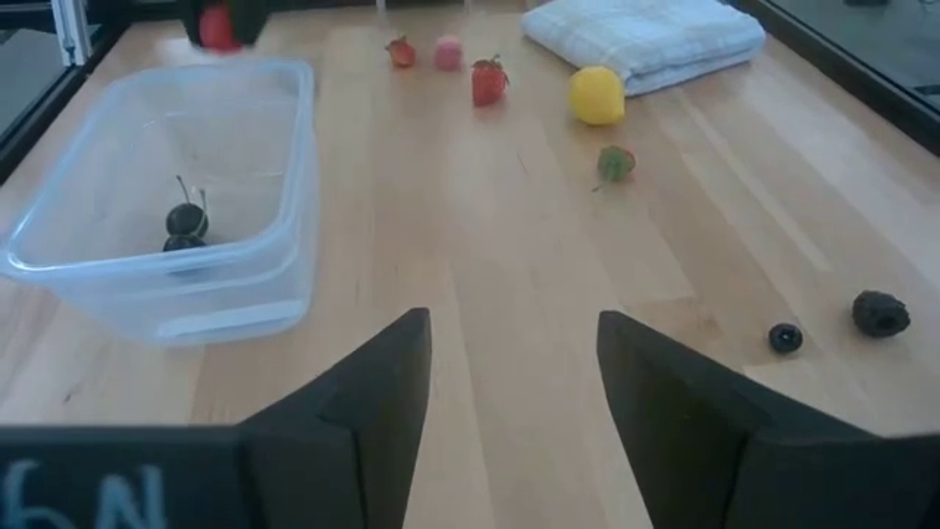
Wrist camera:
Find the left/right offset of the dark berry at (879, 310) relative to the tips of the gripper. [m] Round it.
right by 0.20 meters
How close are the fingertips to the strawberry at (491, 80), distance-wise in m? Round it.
0.34 meters
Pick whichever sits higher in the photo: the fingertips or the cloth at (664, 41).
the cloth at (664, 41)
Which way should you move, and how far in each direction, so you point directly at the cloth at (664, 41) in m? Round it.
right by 0.15 meters, up by 0.09 meters
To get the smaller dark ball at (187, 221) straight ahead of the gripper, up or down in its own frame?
down
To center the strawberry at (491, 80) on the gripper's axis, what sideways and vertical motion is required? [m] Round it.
right by 0.01 meters, up by 0.06 meters
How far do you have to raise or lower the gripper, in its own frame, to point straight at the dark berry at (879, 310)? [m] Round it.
down by 0.05 meters
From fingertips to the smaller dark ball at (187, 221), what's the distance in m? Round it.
0.26 meters
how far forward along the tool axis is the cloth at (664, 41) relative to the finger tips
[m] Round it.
0.35 meters
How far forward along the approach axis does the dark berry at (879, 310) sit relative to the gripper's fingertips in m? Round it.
0.12 meters
